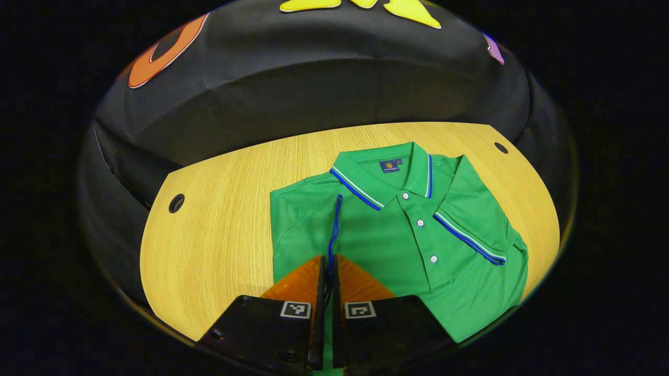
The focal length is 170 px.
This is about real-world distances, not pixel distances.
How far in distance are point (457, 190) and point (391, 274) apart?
160 millimetres

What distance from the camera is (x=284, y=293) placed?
0.273 feet

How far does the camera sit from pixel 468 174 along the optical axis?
20.4 cm

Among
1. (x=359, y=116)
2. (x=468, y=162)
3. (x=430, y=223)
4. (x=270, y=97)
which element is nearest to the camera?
(x=430, y=223)

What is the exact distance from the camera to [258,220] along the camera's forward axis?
21.3 cm

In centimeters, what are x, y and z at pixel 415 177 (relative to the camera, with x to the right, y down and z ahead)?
(11.5, -2.4, 21.4)

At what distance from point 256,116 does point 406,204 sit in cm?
32.3

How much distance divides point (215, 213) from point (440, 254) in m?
0.324

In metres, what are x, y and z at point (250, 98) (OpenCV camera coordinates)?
(-0.158, -0.203, 0.242)

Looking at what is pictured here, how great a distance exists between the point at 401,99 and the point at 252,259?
421mm

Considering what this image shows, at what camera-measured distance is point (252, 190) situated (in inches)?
9.97

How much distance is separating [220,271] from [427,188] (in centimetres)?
30.6

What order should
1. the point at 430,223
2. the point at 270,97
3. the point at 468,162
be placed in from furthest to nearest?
the point at 270,97
the point at 468,162
the point at 430,223

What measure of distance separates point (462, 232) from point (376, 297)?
0.481ft

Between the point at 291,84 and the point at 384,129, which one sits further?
the point at 384,129

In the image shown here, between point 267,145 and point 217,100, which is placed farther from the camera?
point 267,145

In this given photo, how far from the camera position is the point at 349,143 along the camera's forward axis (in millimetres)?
310

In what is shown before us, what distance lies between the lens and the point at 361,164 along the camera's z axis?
0.248 m

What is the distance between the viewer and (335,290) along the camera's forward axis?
89mm

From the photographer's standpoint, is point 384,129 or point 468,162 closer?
point 468,162

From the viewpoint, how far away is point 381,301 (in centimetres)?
6.8

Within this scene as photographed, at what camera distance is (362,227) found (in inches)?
7.17

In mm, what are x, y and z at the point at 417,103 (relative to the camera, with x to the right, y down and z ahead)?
(193, -232, 297)
